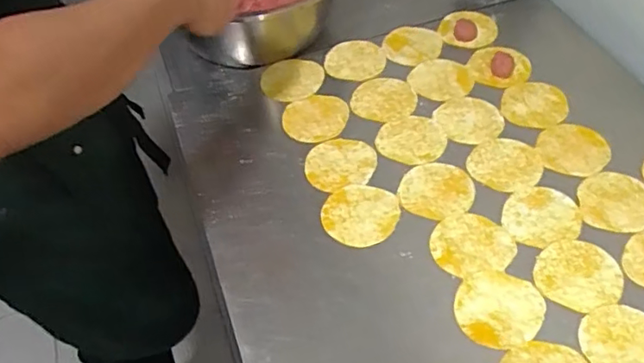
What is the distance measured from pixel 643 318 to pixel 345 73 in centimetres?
46.5

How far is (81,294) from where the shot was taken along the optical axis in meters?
0.735

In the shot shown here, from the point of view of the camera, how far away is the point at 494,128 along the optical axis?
2.323ft

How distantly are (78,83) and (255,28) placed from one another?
0.338 meters

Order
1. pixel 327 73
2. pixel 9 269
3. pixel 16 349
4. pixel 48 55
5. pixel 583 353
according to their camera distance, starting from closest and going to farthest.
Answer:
pixel 48 55, pixel 583 353, pixel 9 269, pixel 327 73, pixel 16 349

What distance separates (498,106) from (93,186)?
509 mm

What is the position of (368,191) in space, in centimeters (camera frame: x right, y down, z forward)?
(5.4, 1.1, 65.8)

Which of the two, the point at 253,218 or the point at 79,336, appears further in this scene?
the point at 79,336

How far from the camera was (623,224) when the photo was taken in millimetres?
612

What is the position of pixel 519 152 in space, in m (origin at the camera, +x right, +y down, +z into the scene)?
(0.242, -0.036, 0.682)

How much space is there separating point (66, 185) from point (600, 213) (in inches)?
23.18

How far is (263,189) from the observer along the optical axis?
0.674 metres

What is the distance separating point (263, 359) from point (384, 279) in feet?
0.469

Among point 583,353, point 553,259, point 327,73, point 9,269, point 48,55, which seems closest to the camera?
point 48,55

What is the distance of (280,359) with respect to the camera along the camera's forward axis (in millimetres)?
547

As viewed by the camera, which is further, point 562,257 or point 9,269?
point 9,269

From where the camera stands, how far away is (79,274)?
0.698 metres

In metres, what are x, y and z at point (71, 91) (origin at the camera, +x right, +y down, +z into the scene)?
(-0.179, -0.065, 0.411)

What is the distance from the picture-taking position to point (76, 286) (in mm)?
722

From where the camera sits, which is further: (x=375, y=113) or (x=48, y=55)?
(x=375, y=113)

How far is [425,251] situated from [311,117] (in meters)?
0.237

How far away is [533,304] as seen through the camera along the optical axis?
0.565 metres

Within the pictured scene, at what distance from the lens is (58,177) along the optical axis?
0.615 m
